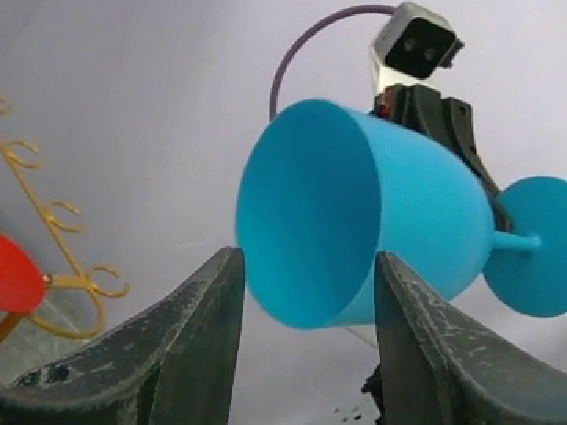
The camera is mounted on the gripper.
<question>Determine whether the spot at (151, 116) is positioned farther from the camera than the blue bowl near (346, 214).</question>
<answer>yes</answer>
<question>Work out which of the spot at (110, 171) and the spot at (556, 359) is closer to the camera.</question>
<answer>the spot at (556, 359)</answer>
<question>Which is nearer to the camera, would you say: the spot at (87, 170) or the spot at (435, 27)?</question>
<answer>the spot at (435, 27)</answer>
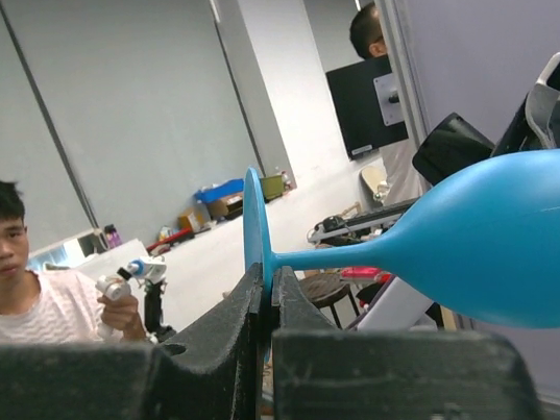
<question>Determine whether the spot at (236, 191) is positioned farther from the camera than the spot at (107, 166).</question>
<answer>yes</answer>
<question>Work out which of the spot at (203, 205) and the spot at (326, 289) is closer to the camera.</question>
<answer>the spot at (326, 289)</answer>
<question>Which is nearer to the camera, would you say: the spot at (95, 98) or the spot at (212, 34)?</question>
<answer>the spot at (95, 98)</answer>
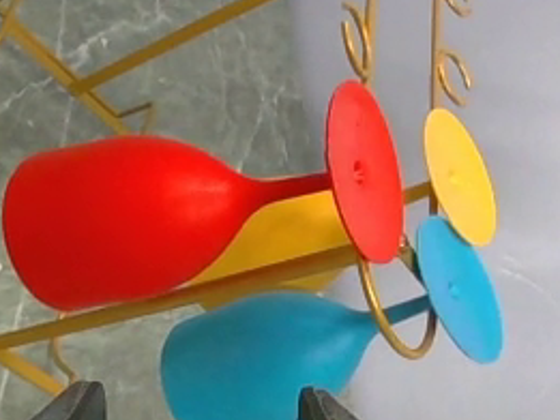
<question>Determine whether the rack near (230, 11) is positioned farther from the camera than the spot at (172, 301).</question>
<answer>yes</answer>
<question>Work out which of the spot at (539, 28) and the spot at (91, 5) is closer to the camera.</question>
<answer>the spot at (91, 5)</answer>
<question>Which is nearer to the camera, would you say: the spot at (477, 187) or the spot at (355, 292)?</question>
<answer>the spot at (477, 187)</answer>
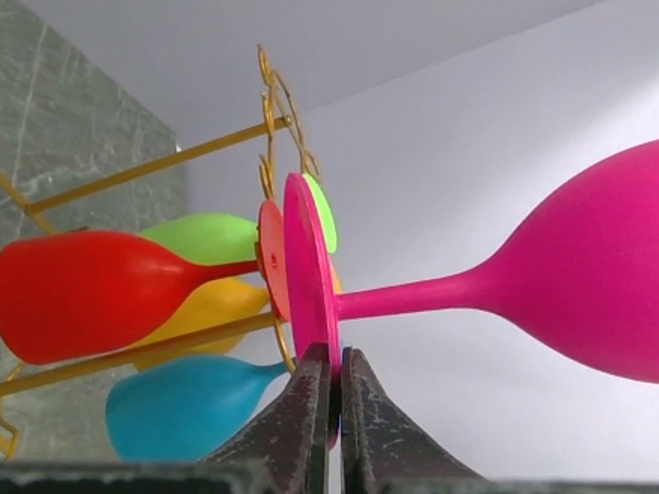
<question>Determine whether the spot at (163, 173) is positioned farther from the camera than the spot at (98, 387).</question>
<answer>yes</answer>
<question>Work out which of the spot at (6, 6) and the spot at (499, 202) is closer to the camera.</question>
<answer>the spot at (6, 6)</answer>
<question>Which is nearer to the camera, would you say: the spot at (566, 448) or the spot at (537, 142)?</question>
<answer>the spot at (566, 448)</answer>
